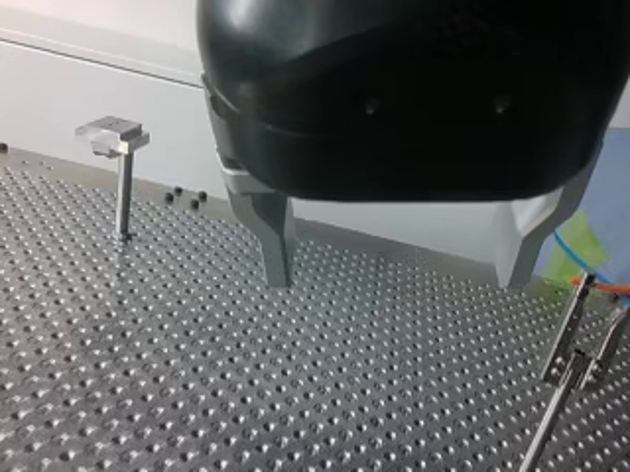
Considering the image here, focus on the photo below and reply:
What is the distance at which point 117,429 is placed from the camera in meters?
0.36

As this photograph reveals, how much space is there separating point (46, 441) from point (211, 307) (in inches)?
6.97

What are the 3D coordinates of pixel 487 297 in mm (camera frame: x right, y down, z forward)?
(181, 65, 619)

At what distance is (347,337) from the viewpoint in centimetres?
49.8

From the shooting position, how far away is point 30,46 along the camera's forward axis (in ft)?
3.79

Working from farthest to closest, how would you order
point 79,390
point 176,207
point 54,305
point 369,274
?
point 176,207 → point 369,274 → point 54,305 → point 79,390

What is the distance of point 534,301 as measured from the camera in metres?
0.63

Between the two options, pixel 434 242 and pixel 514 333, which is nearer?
pixel 514 333

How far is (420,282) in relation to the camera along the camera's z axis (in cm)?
62.0

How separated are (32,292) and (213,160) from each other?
740 millimetres

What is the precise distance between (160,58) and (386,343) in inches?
35.30

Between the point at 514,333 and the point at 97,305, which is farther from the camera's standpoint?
the point at 514,333

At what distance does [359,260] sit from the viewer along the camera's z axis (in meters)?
0.64

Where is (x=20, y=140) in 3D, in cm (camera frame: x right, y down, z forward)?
(-58.3, -18.9, 123.6)

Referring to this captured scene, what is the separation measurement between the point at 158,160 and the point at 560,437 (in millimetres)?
960

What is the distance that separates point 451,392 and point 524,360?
0.10 metres

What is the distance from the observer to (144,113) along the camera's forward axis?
3.838 ft

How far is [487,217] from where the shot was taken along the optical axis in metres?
1.14

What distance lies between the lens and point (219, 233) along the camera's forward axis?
0.63 meters

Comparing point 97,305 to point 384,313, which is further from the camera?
point 384,313

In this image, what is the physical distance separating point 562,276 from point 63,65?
961 mm

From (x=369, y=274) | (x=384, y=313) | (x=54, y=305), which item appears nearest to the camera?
(x=54, y=305)

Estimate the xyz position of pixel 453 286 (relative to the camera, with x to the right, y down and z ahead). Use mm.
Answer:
(148, 54, 629)
